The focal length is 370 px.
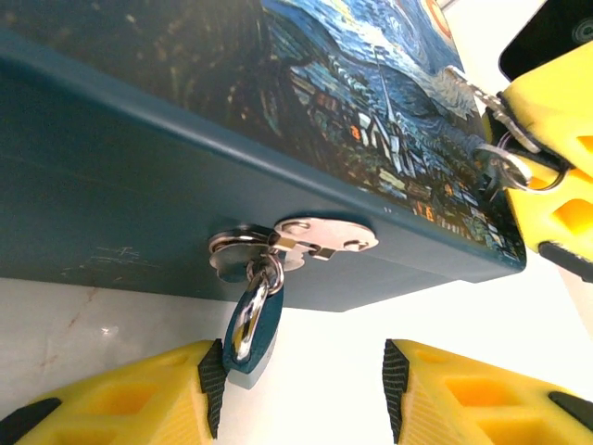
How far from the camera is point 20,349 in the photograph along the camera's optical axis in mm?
80

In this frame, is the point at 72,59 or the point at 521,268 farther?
the point at 521,268

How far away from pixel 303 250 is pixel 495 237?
0.193 ft

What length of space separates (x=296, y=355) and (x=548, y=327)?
1.136ft

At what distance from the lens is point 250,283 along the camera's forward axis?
76 mm

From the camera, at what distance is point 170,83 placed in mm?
40

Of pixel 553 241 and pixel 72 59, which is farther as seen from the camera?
pixel 553 241

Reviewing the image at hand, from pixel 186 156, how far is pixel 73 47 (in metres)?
0.015

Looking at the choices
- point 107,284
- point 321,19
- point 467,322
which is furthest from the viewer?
point 467,322

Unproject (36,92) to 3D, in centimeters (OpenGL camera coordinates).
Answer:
(-2.4, 1.2, -3.3)

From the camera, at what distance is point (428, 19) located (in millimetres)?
137

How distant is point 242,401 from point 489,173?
0.095m

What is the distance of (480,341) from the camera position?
24.3 cm

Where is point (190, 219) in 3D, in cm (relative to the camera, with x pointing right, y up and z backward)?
(-1.8, 0.0, -6.2)

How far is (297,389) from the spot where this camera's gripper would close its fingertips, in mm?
41

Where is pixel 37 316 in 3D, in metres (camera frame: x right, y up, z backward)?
(-0.060, -0.022, -0.084)

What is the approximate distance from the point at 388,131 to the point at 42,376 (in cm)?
9.3

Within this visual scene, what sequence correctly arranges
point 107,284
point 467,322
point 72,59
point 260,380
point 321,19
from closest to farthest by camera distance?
1. point 72,59
2. point 321,19
3. point 107,284
4. point 260,380
5. point 467,322

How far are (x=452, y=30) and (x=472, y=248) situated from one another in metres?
0.649

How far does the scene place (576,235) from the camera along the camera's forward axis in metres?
0.090

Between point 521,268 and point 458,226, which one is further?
point 521,268

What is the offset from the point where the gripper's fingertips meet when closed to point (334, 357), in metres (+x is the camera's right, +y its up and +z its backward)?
(0.014, -0.019, -0.052)

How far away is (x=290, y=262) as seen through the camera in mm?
83

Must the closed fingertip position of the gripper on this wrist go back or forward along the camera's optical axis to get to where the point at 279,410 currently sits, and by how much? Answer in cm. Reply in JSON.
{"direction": "forward", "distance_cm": 2.5}

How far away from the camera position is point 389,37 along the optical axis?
0.098 metres

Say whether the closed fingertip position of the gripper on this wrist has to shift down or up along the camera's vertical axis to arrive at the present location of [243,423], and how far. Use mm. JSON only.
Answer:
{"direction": "down", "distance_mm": 26}

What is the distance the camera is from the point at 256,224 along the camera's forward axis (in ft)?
0.219
